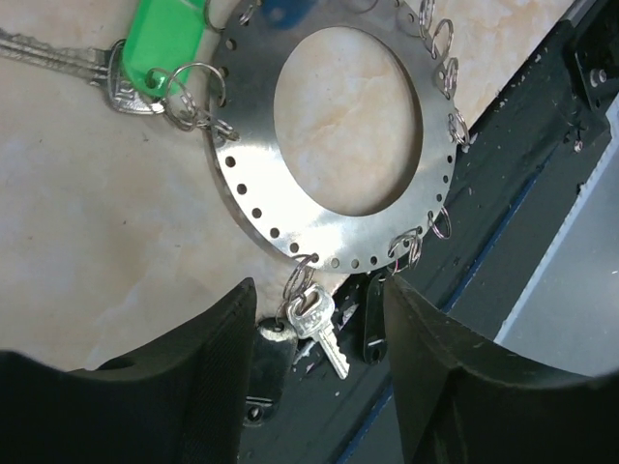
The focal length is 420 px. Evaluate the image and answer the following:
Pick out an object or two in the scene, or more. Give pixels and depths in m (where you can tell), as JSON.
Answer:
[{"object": "flat grey metal ring", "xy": [291, 218]}, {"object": "small silver key", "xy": [321, 323], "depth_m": 0.196}]

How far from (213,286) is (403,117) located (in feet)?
0.42

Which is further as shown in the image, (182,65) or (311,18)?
(311,18)

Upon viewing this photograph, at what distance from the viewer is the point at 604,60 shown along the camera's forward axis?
0.31 metres

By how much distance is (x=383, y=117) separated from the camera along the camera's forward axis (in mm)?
209

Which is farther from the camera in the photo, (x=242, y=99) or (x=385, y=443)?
(x=385, y=443)

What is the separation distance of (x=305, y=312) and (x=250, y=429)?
0.183ft

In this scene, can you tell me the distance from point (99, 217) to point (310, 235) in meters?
0.08

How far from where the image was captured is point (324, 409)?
0.669ft

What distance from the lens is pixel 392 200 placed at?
216mm

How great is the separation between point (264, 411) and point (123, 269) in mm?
88

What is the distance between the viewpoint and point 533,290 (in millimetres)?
297

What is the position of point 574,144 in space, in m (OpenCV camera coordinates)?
(0.200, -0.066, 0.307)

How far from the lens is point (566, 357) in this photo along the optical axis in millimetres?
336

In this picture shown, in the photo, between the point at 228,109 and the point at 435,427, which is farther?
the point at 228,109

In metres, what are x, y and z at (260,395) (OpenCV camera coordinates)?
(-0.021, 0.072, 0.184)

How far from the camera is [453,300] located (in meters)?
0.25

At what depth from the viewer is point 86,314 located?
0.476 feet
